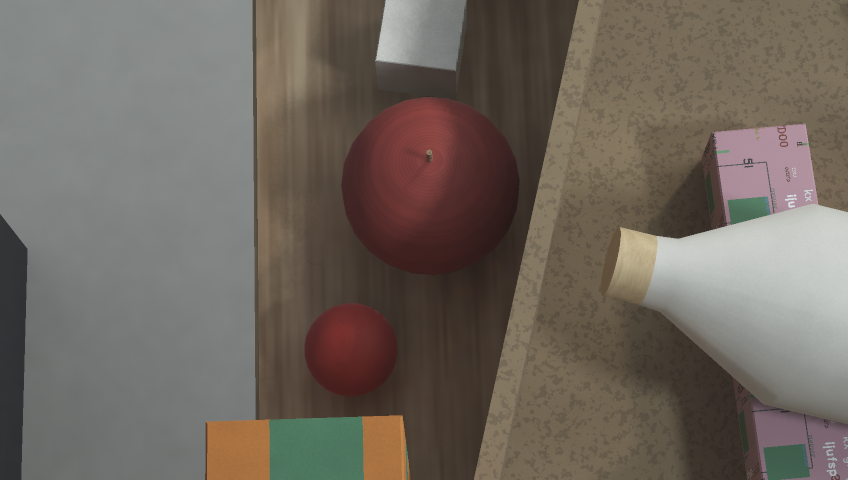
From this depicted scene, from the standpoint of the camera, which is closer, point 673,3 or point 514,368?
point 514,368

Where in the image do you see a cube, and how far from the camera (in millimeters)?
[421, 46], 884 millimeters

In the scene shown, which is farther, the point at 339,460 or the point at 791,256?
the point at 791,256

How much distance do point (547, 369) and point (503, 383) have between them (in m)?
0.124

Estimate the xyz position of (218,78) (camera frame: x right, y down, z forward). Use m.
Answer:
(-0.209, -0.164, 1.904)

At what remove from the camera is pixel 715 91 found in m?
0.913

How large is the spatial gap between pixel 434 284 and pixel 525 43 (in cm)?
13.1

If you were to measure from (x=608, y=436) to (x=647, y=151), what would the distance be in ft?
0.462

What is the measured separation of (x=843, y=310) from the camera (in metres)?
0.756

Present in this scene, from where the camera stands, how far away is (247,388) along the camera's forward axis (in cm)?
181.3

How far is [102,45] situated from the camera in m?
1.916

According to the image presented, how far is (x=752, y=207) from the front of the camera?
85.7 centimetres

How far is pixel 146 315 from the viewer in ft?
6.021

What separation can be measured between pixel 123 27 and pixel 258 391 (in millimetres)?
1107

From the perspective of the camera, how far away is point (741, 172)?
0.861m

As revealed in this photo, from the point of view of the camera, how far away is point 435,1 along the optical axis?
89.0cm

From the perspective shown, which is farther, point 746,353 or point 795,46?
point 795,46

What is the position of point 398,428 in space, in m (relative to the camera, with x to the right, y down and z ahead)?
(-0.009, 0.068, 0.676)
